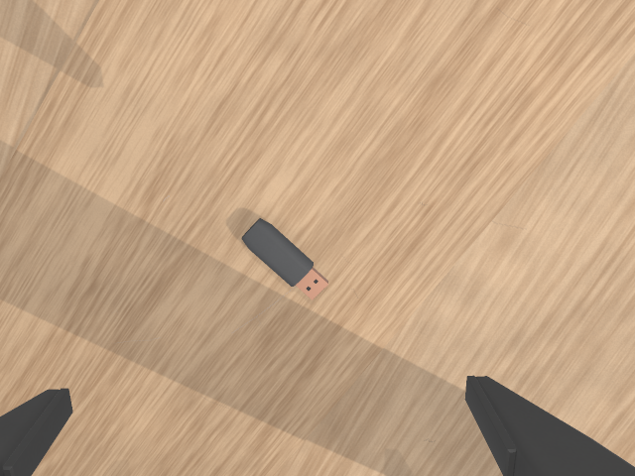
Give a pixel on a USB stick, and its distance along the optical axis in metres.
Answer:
(284, 258), 0.256 metres

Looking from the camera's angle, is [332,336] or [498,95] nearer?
[498,95]

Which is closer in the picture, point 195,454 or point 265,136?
point 265,136

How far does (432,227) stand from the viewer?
26.0cm

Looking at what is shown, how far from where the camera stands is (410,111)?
0.804 ft

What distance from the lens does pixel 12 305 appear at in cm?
27.7

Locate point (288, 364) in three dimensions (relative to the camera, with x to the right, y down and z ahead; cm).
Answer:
(-1.6, 6.7, 28.2)

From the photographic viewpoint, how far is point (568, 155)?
0.250 metres

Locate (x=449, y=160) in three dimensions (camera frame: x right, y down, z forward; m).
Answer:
(0.062, -0.037, 0.251)

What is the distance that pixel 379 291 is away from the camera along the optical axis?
10.62 inches

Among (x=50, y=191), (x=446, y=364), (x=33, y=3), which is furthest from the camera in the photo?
(x=446, y=364)

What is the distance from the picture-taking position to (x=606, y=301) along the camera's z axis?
10.64 inches

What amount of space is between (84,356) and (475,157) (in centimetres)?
22.5

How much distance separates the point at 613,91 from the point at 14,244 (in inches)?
11.67

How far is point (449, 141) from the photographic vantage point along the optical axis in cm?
24.8

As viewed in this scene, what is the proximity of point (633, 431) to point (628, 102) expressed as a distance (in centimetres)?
17.7

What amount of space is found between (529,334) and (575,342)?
2.5 centimetres

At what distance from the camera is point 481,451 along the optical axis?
0.297 metres
